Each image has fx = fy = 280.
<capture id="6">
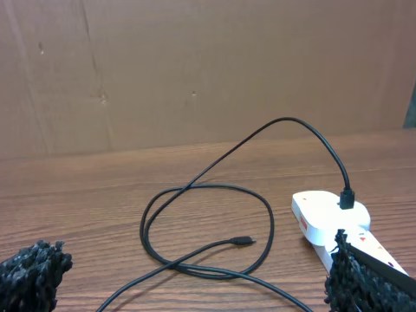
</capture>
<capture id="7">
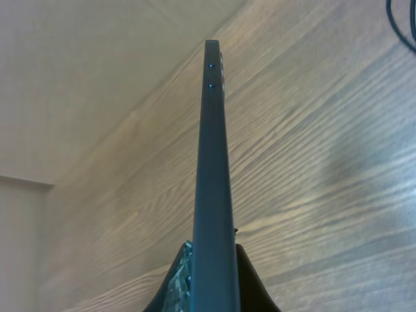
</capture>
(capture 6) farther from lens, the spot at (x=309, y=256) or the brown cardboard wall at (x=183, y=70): The brown cardboard wall at (x=183, y=70)
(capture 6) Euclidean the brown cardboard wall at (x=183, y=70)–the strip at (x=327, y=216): 0.400 metres
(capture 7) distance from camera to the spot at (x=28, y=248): 0.833 metres
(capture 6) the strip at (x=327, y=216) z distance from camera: 0.308 metres
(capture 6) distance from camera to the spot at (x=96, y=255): 0.347 metres
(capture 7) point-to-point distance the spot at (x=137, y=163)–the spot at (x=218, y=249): 0.569 metres
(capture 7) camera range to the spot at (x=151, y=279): 0.494 metres
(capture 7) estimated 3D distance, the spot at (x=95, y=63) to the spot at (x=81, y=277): 0.477 metres
